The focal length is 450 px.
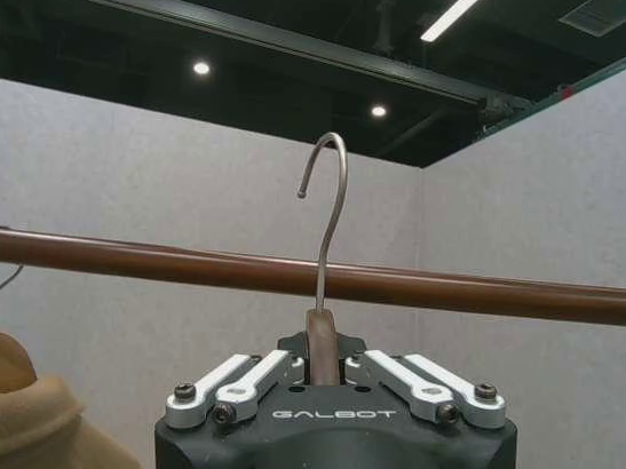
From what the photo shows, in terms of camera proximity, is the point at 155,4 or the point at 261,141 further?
the point at 155,4

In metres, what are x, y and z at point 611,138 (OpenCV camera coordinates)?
(0.906, -0.290, 1.385)

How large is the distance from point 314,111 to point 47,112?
404.2 cm

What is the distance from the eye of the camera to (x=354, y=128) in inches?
224.66

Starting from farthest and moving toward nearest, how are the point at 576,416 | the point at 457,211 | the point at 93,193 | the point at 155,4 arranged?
the point at 155,4 > the point at 457,211 > the point at 93,193 > the point at 576,416

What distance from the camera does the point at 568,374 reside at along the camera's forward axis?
4.570 feet

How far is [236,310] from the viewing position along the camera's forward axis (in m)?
1.926

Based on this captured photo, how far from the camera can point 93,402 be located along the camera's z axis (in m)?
1.711

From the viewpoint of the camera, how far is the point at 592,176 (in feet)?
4.671

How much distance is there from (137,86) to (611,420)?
5127 mm

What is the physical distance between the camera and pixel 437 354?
199.7 centimetres

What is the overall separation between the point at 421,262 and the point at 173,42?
3.802 metres

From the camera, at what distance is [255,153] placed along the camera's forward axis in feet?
6.707

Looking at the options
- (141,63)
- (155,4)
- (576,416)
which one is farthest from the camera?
(141,63)

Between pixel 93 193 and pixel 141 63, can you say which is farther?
pixel 141 63

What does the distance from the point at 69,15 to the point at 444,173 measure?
3779 millimetres

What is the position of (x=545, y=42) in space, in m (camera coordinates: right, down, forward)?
(1.879, -1.553, 3.693)

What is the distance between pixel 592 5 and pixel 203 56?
355.3cm

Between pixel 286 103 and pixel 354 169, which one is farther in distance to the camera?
pixel 286 103

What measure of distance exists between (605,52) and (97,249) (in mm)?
4449

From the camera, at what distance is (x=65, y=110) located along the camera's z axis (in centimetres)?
180.0

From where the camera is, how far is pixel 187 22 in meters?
3.390

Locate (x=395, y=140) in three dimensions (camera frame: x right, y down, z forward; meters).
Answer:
(0.946, -1.087, 5.212)
